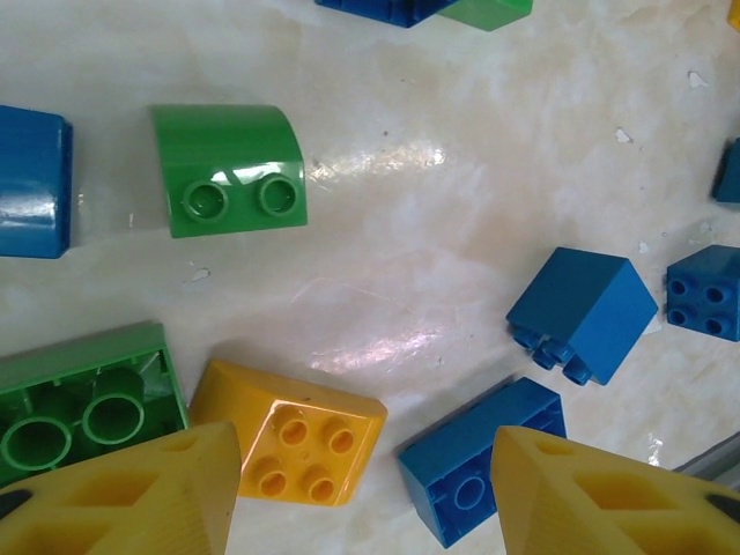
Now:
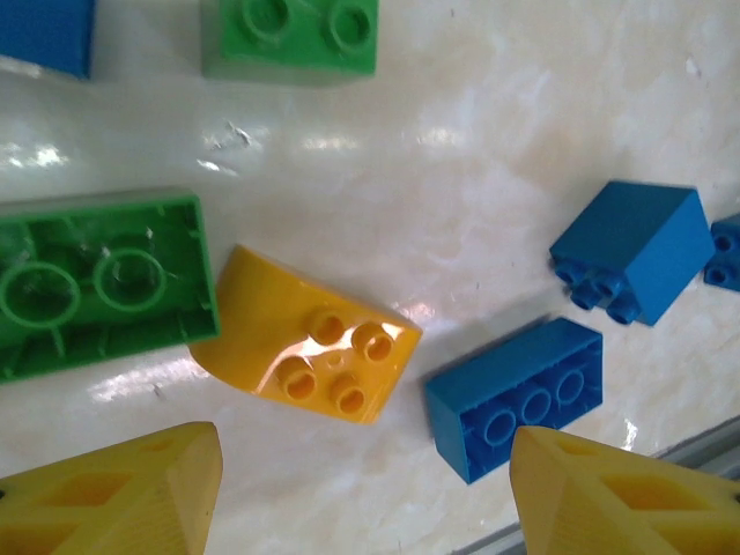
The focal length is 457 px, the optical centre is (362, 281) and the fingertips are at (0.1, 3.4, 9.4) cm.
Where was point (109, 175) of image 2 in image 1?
[92, 322]
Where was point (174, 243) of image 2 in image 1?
[149, 379]
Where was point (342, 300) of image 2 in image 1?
[305, 401]
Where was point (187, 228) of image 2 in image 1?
[159, 366]
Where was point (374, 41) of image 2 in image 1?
[302, 199]
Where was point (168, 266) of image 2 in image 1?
[145, 401]
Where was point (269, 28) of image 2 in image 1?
[210, 214]
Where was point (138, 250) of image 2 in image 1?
[117, 394]
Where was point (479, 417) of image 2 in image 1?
[449, 485]
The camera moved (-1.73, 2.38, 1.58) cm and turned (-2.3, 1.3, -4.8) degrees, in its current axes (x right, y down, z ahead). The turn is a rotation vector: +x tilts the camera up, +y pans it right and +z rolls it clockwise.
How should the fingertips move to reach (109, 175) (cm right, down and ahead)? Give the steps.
In image 1: (92, 322)
Lens distortion: small
Corrected for the turn = (92, 322) rotated by (2.3, -1.3, 4.8) degrees = (77, 281)
Shift in y = 281 - 175 = 106 px
Pixels from centre = 281 - 281 = 0 px
Depth = (focal length * move down - pixels from centre * move ahead) / shift = (457 * 2.38 - 0 * 1.58) / 106 = (1087.66 - 0) / 106 = 1087.66 / 106 = 10.3 cm
Right of the camera = (x - centre x) * depth / focal length = (109 - 362) * 10.3 / 457 = -5.7 cm
Down from the camera = (y - centre y) * depth / focal length = (175 - 281) * 10.3 / 457 = -2.4 cm
From the fingertips = (right, down, depth) - fingertips = (-5.7, -2.4, 10.3) - (0.1, 3.4, 9.4) = (-5.8, -5.8, 0.9) cm
Is that point where the fingertips would close? no
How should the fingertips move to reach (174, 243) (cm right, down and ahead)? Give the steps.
In image 1: (149, 379)
Lens distortion: small
Corrected for the turn = (149, 379) rotated by (2.3, -1.3, 4.8) degrees = (131, 342)
Shift in y = 342 - 243 = 99 px
Pixels from centre = 342 - 281 = 61 px
Depth = (focal length * move down - pixels from centre * move ahead) / shift = (457 * 2.38 - 61 * 1.58) / 99 = (1087.66 - 96.38) / 99 = 991.28 / 99 = 10.0 cm
Right of the camera = (x - centre x) * depth / focal length = (174 - 362) * 10.0 / 457 = -4.1 cm
Down from the camera = (y - centre y) * depth / focal length = (243 - 281) * 10.0 / 457 = -0.8 cm
From the fingertips = (right, down, depth) - fingertips = (-4.1, -0.8, 10.0) - (0.1, 3.4, 9.4) = (-4.2, -4.2, 0.6) cm
Is that point where the fingertips would close? no
